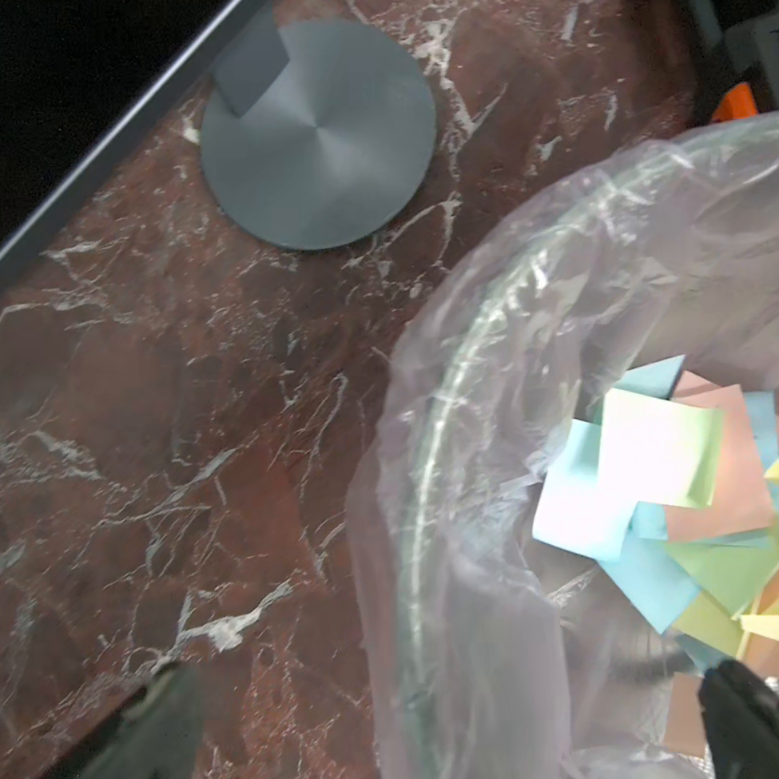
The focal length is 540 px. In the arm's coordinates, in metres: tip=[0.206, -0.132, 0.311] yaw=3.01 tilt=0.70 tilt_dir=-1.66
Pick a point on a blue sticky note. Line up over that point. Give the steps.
Blue sticky note: at (645, 572)
Where the gripper would land: (458, 629)
Error right in the image: about 0.099 m
Error up in the image: about -0.003 m
Image right, in the arm's axes = (cos(yaw), sin(yaw)) = (cos(3.01), sin(3.01)) = (-0.991, 0.131)
Image up, in the arm's axes = (-sin(yaw), cos(yaw)) = (-0.131, -0.991)
Move = error right * image right + error up * image up = 0.099 * (-0.991, 0.131) + (-0.003) * (-0.131, -0.991) = (-0.098, 0.016) m
Goal = tip + move = (0.206, -0.132) + (-0.098, 0.016) = (0.108, -0.116) m
Distance to move = sqrt((-0.098)^2 + 0.016^2) = 0.099 m
Lined up already (within 0.02 m)? 0.099 >= 0.02, so no
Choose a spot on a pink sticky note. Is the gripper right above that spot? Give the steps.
Pink sticky note: at (741, 509)
Where the gripper would land: (458, 629)
Error right in the image: about 0.138 m
Error up in the image: about 0.028 m
Image right, in the arm's axes = (cos(yaw), sin(yaw)) = (cos(3.01), sin(3.01)) = (-0.991, 0.131)
Image up, in the arm's axes = (-sin(yaw), cos(yaw)) = (-0.131, -0.991)
Move = error right * image right + error up * image up = 0.138 * (-0.991, 0.131) + 0.028 * (-0.131, -0.991) = (-0.140, -0.010) m
Goal = tip + move = (0.206, -0.132) + (-0.140, -0.010) = (0.066, -0.142) m
Distance to move = sqrt((-0.140)^2 + (-0.010)^2) = 0.140 m
Lined up (within 0.02 m)? 0.140 >= 0.02, so no
